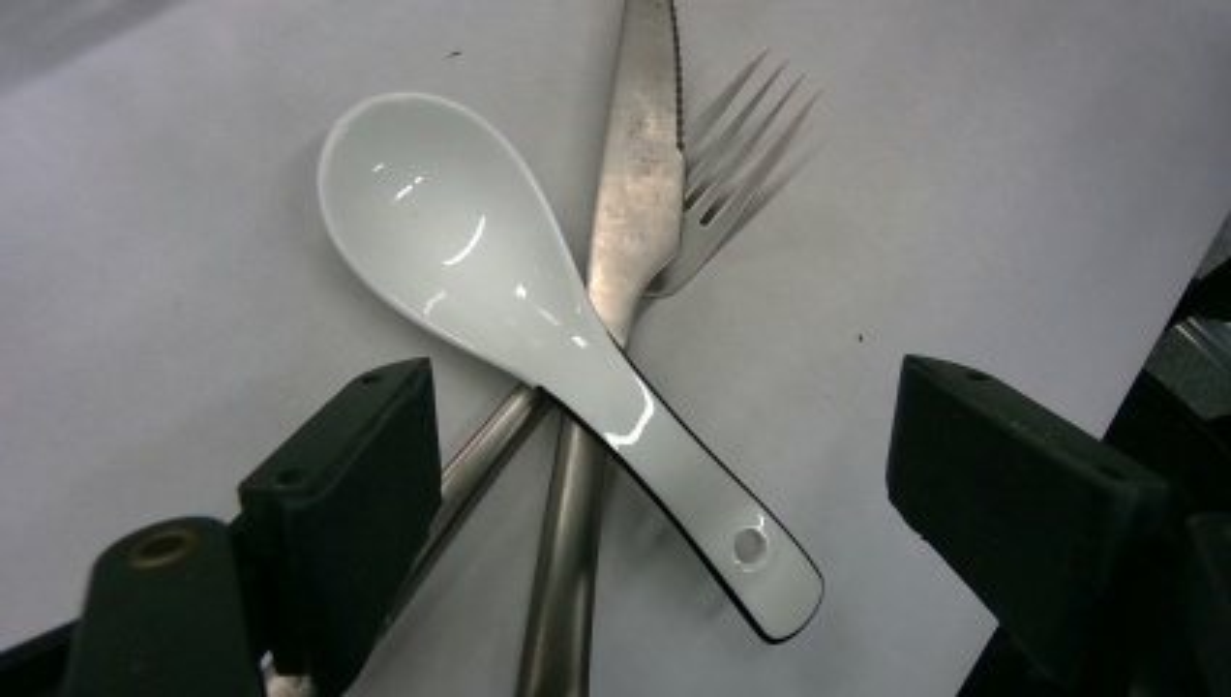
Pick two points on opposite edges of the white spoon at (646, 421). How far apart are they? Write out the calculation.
Actual span ≈ 13.3 cm
Edges: (343, 118), (819, 594)
Span in pixels = sqrt((819 - 343)^2 + (594 - 118)^2) = 673 px
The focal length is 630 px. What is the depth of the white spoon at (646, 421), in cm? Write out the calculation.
Depth = focal length * actual span / span in pixels = 630 * 13.3 / 673 = 12.5 cm
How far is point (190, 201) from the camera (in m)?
0.133
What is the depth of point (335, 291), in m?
0.135
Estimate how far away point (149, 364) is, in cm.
12.4
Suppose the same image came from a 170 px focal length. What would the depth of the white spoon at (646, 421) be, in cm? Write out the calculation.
Depth = focal length * actual span / span in pixels = 170 * 13.3 / 673 = 3.4 cm
